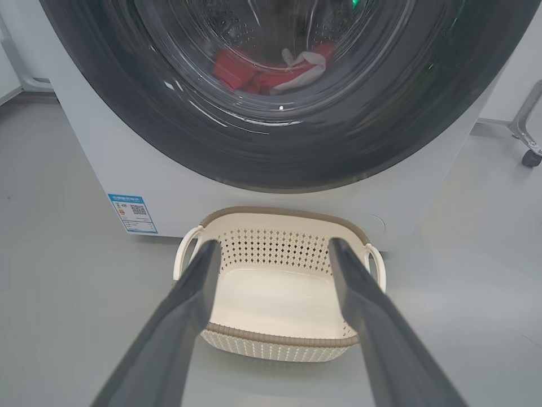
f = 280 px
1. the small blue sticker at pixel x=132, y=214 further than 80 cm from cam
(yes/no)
No.
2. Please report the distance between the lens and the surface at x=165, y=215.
The camera is 47.5 cm from the surface at x=165, y=215.
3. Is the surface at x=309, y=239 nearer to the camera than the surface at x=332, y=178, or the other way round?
The surface at x=332, y=178, I think.
